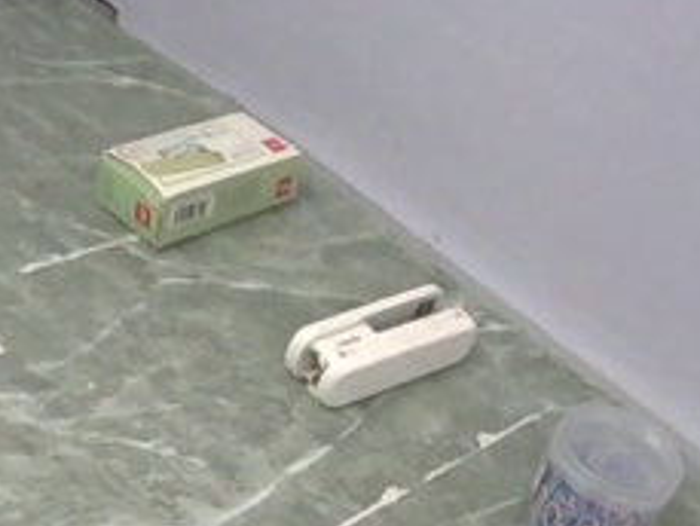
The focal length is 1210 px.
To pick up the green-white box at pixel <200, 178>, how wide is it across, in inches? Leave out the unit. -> 2.4
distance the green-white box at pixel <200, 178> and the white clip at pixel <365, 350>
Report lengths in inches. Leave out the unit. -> 5.9
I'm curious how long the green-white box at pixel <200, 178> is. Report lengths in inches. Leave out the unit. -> 4.6
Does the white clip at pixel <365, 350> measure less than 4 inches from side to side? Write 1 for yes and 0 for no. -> 1
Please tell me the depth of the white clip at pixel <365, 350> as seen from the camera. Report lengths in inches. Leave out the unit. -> 23.7
